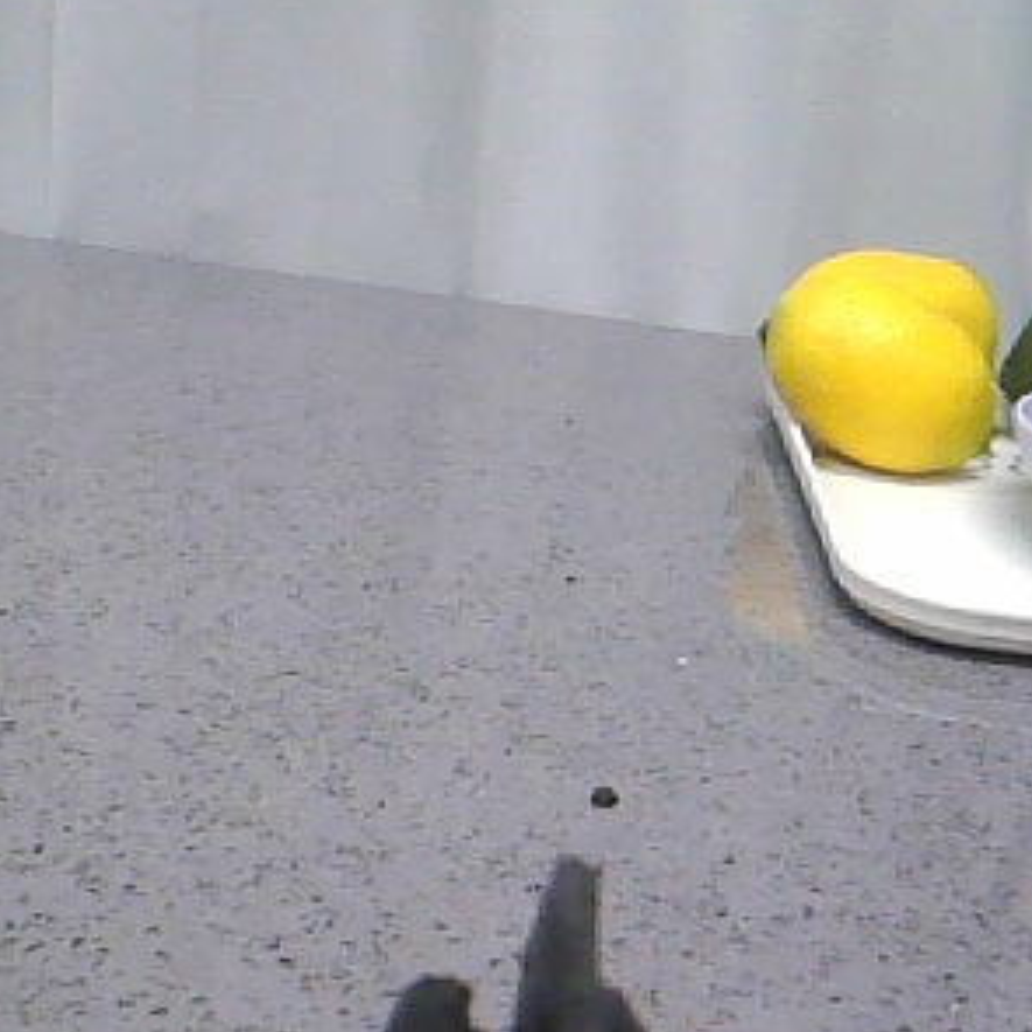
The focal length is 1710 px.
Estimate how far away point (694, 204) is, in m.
0.747
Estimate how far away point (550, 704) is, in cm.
37.6
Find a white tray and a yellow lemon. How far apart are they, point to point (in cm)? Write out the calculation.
White tray: at (960, 557), depth: about 50.0 cm
Yellow lemon: at (890, 383), depth: about 54.6 cm
Offset across the image: about 6.1 cm
Depth offset = 54.6 - 50.0 = 4.6 cm
Total distance = sqrt(offset across the image^2 + depth offset^2) = sqrt(6.1^2 + 4.6^2) = 7.6 cm
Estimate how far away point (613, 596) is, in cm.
44.5
